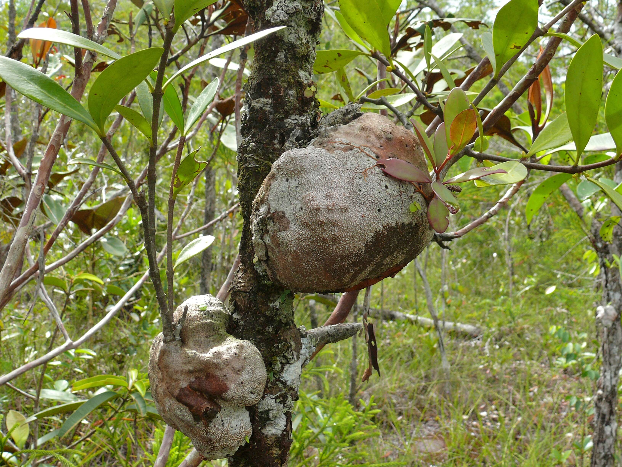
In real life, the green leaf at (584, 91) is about 0.140 metres long.
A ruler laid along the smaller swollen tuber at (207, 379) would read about 0.188 metres.
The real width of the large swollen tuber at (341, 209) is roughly 0.225 metres.
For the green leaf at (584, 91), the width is 0.040 metres.
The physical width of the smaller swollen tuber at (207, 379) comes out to 0.133 metres.
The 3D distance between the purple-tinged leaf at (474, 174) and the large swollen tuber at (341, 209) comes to 0.154 metres.
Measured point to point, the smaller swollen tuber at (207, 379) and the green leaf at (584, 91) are 0.533 metres apart.
